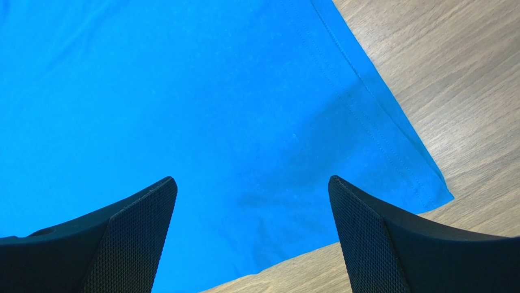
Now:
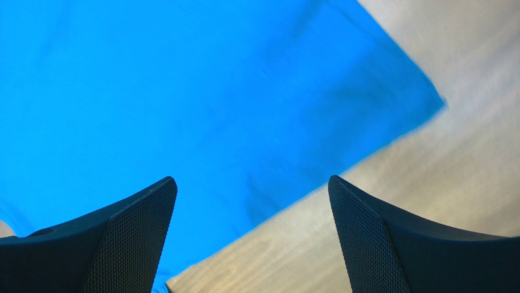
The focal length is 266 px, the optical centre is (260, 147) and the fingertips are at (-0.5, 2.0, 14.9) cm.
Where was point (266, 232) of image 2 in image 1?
[266, 275]
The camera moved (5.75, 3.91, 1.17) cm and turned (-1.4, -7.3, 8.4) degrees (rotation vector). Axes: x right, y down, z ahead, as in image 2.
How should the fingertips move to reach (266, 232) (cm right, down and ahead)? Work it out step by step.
Match in image 1: (266, 275)
Lens distortion: small
Corrected for the turn = (266, 275) rotated by (1.4, 7.3, -8.4) degrees = (318, 264)
Shift in x = 318 − 266 = 52 px
Pixels from centre = 318 − 260 = 58 px
Depth = (focal length × move right − pixels from centre × move ahead) / shift = (266 × 5.75 − 58 × 1.17) / 52 = (1529.5 − 67.86) / 52 = 1461.64 / 52 = 28.1 cm
Right of the camera = (x − centre x) × depth / focal length = (266 − 260) × 28.1 / 266 = 0.6 cm
Down from the camera = (y − centre y) × depth / focal length = (232 − 147) × 28.1 / 266 = 9.0 cm
From the fingertips = (right, down, depth) − fingertips = (0.6, 9.0, 28.1) − (-0.5, 2.0, 14.9) = (1.1, 7.0, 13.2) cm
Between the fingers? no
